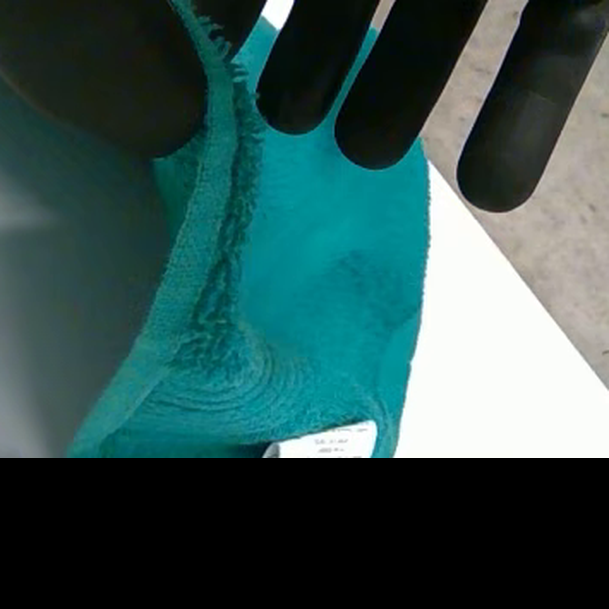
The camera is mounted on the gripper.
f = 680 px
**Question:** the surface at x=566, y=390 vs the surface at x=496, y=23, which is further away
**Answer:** surface at x=496, y=23

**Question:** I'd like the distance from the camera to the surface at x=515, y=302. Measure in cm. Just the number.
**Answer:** 53.6

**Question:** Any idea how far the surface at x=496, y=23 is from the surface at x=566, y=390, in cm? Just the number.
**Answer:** 30.7

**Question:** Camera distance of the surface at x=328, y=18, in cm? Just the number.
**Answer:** 13.2

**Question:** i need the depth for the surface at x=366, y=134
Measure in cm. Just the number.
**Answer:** 13.3

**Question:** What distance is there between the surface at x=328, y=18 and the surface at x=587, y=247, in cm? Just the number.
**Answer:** 50.7

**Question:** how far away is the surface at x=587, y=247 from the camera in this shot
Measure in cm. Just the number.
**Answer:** 57.8

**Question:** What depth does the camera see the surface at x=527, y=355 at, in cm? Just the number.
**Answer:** 48.1

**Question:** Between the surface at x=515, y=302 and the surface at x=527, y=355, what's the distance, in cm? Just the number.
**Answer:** 6.4

